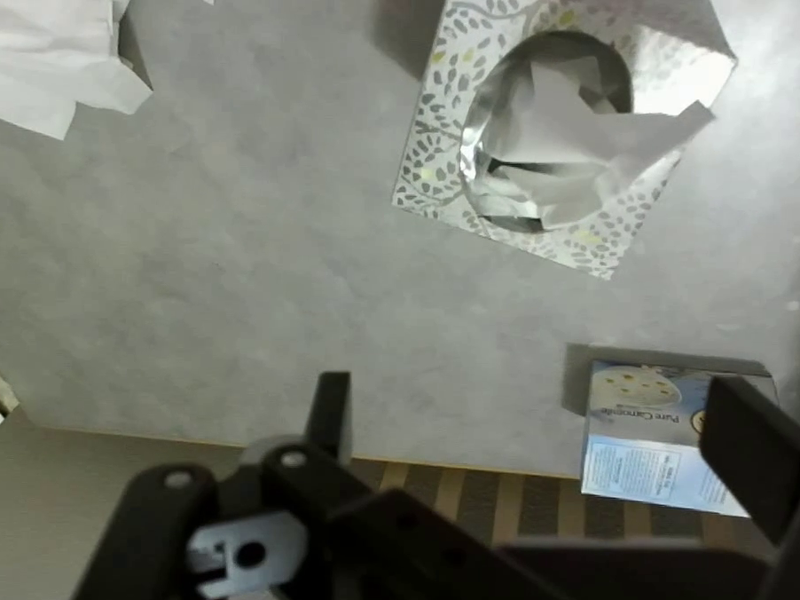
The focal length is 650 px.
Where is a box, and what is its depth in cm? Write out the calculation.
Position in the image: (645, 467)
Endpoints: (662, 504), (675, 366)
Span in the image = √((675 − 662)² + (504 − 366)²) = 139 px
True span ≈ 10.0 cm
Distance from the camera = focal length × true span / span in the image = 650 × 10.0 / 139 = 46.8 cm
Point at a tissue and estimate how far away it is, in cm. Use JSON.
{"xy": [566, 152], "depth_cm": 21.6}
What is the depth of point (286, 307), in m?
0.56
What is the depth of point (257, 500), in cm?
11.2
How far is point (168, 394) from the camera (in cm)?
68.4
